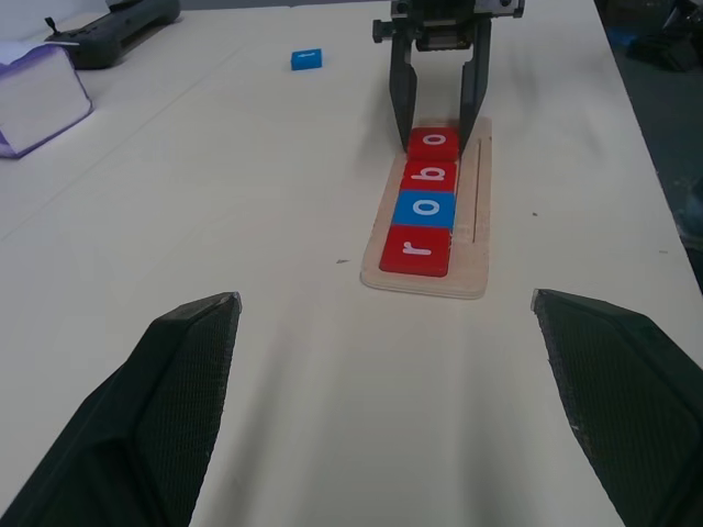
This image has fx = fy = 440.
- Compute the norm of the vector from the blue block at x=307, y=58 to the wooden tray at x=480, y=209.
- Approximately 30.4 centimeters.
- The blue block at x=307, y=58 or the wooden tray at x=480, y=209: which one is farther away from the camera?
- It would be the blue block.
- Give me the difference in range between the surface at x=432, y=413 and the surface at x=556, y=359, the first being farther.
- Estimated 9.5 centimeters.
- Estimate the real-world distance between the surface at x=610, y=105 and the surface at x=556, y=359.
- Roughly 35.1 centimeters in a straight line.
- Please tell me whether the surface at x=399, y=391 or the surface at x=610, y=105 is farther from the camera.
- The surface at x=610, y=105 sits farther back.
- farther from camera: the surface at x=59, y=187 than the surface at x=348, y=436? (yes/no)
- yes
